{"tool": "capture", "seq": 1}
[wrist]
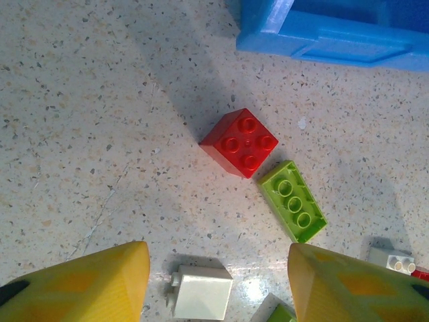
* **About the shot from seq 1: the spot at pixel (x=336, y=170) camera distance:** 227 millimetres.
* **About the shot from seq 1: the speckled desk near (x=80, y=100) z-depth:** 167 millimetres.
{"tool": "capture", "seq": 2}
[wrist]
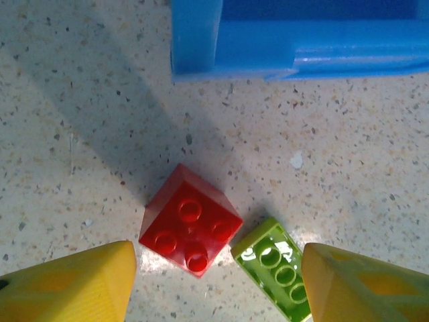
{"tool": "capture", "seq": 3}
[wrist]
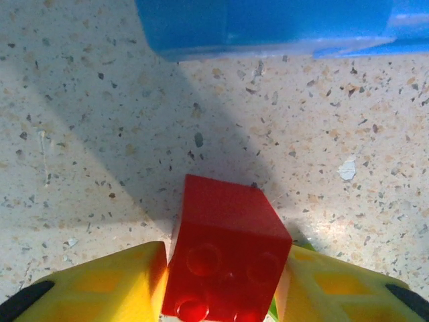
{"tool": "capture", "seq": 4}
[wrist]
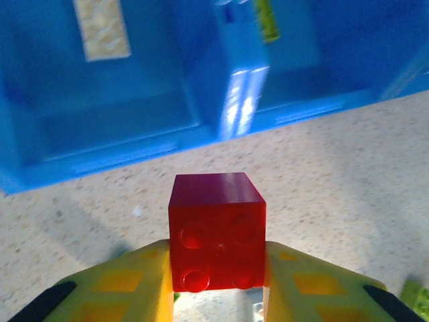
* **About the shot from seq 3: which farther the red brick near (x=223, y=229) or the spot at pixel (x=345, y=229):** The spot at pixel (x=345, y=229).
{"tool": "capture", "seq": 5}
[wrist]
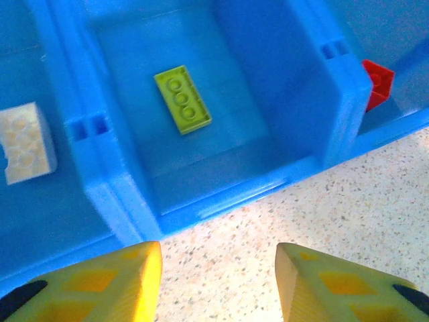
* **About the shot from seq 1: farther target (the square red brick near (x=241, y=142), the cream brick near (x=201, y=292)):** The cream brick.
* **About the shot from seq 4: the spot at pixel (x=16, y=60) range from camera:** 200 millimetres.
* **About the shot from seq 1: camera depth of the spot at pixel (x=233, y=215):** 202 millimetres.
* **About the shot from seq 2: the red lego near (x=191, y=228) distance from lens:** 105 millimetres.
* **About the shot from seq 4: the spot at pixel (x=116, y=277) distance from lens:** 69 millimetres.
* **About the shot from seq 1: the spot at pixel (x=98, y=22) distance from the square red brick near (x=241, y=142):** 120 millimetres.
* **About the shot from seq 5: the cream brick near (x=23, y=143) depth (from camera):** 213 millimetres.
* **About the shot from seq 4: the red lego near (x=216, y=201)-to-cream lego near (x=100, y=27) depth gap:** 114 millimetres.
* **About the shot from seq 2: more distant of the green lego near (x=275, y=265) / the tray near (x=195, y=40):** The green lego.
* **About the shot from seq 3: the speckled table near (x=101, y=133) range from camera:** 97 millimetres.
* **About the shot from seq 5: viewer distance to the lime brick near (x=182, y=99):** 252 millimetres.
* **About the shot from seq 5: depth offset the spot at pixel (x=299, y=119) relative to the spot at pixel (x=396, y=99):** -79 millimetres.
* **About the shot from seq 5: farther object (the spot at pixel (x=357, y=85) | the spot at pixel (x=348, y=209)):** The spot at pixel (x=348, y=209).
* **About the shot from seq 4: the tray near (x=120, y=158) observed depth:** 179 millimetres.
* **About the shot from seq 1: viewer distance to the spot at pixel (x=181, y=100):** 185 millimetres.
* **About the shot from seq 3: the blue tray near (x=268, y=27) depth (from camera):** 40 millimetres.
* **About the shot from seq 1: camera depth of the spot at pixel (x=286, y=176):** 203 millimetres.
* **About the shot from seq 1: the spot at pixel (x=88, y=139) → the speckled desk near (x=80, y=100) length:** 25 millimetres.
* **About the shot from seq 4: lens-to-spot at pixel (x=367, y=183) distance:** 302 millimetres.
